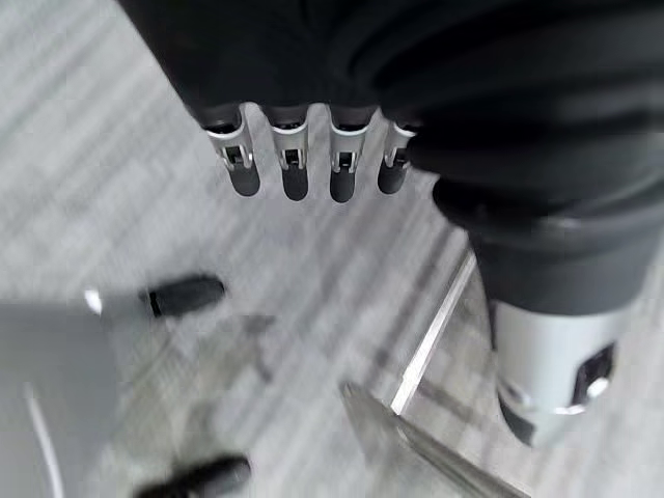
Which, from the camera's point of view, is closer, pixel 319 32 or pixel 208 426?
pixel 319 32

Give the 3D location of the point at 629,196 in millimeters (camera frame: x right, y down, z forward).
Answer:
(36, -9, 40)

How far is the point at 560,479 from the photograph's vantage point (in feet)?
2.78

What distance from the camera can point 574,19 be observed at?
33 millimetres

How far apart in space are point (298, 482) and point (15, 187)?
0.68m

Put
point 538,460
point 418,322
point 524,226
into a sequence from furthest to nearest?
point 538,460 → point 418,322 → point 524,226

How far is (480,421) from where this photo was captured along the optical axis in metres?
0.77

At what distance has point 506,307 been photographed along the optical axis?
2.38 inches

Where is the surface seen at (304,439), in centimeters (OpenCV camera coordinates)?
(-6.6, 32.6, 61.8)

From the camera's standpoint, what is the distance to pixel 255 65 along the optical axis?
0.08m

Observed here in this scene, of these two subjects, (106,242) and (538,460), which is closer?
(106,242)

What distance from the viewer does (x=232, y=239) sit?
59.8 cm

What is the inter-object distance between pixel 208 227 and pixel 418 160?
57.5cm

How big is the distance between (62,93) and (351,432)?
78.6 cm

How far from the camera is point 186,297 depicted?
1.810 ft

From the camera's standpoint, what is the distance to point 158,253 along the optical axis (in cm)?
55.5

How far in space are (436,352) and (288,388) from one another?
1.110 feet

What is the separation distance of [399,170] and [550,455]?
3.271 ft

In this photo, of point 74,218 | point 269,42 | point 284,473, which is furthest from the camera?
point 284,473

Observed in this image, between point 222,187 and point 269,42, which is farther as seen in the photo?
point 222,187

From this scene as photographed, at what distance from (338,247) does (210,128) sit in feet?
1.78

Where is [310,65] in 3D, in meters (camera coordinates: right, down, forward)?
(-0.006, -0.045, 0.073)

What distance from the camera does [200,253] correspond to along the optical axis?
57.8cm
